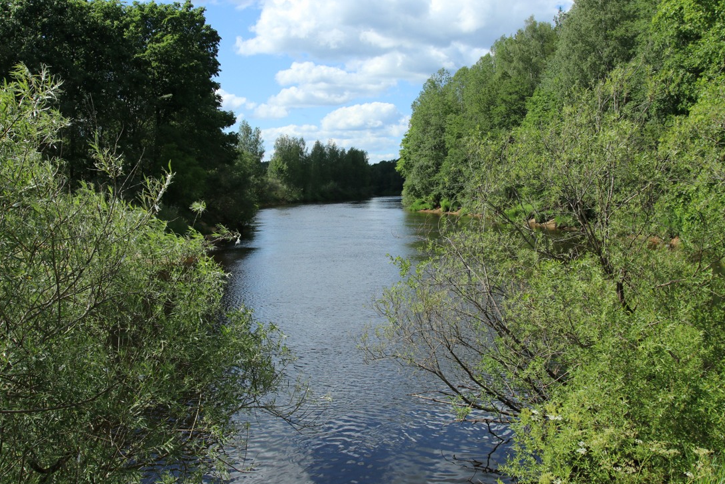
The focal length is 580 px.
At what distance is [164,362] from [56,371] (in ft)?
5.11

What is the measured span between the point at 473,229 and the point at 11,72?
7253mm

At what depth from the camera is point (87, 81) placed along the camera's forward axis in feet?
88.2

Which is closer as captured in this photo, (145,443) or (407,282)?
(145,443)

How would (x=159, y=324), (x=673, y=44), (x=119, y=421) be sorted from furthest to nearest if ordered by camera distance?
(x=673, y=44) → (x=159, y=324) → (x=119, y=421)

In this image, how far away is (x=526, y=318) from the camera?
25.6 ft

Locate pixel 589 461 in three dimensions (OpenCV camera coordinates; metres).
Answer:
(2.23, 2.16, 5.81)

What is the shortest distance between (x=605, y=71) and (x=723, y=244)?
91.4 feet

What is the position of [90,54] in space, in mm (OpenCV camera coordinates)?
(-12928, -8920, 27441)

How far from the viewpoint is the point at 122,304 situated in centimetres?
571

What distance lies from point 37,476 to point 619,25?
38.6 meters

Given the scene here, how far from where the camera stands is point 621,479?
18.5 feet

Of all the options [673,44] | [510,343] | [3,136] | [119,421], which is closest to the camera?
[3,136]

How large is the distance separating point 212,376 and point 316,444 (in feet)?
13.1

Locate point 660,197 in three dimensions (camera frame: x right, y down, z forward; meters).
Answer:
(4.43, -0.66, 8.73)

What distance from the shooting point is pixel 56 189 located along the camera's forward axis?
4.53 meters

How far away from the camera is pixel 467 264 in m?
8.80

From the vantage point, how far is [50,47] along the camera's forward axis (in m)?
25.3

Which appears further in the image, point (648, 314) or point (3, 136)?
point (648, 314)

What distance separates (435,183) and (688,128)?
4955 centimetres

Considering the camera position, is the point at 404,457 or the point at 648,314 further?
the point at 404,457

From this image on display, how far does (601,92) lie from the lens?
31.4ft

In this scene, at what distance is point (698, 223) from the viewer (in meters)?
8.63
